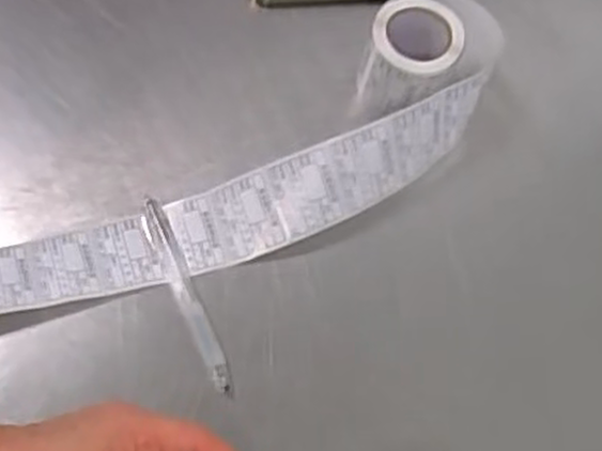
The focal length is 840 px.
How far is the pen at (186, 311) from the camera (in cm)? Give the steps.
Edges: (148, 200), (226, 396)
Real span across the view ≈ 12.7 cm
Span in pixels = √((226 - 148)² + (396 - 200)²) = 211 px
Depth = focal length × real span / span in pixels = 840 × 12.7 / 211 = 50.6 cm
